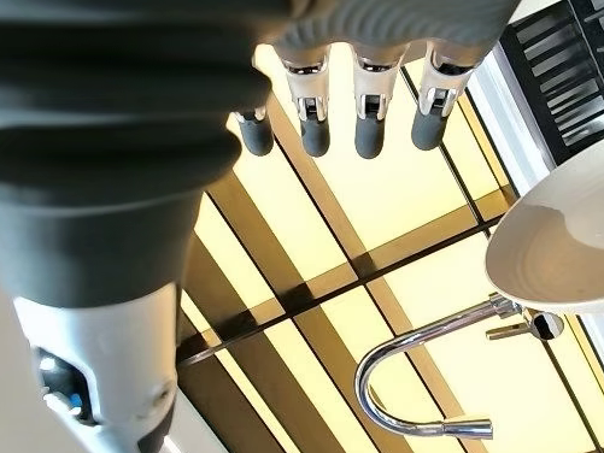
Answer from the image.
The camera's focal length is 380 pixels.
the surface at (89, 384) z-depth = 0.07m
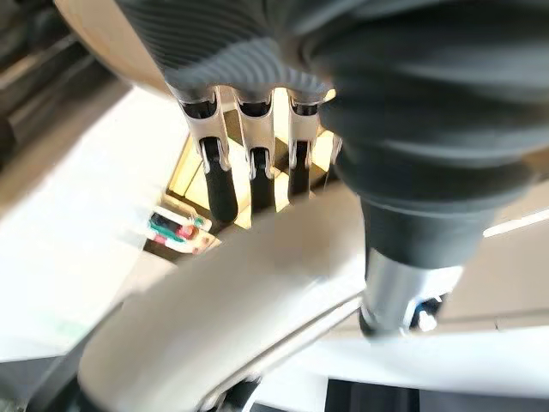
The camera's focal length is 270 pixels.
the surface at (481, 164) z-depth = 0.05m
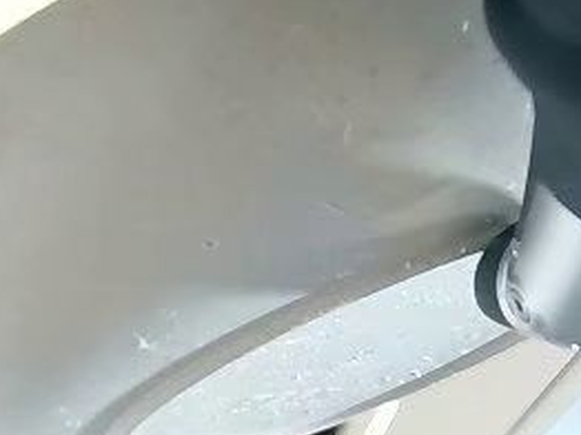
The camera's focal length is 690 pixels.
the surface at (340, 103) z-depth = 0.10m
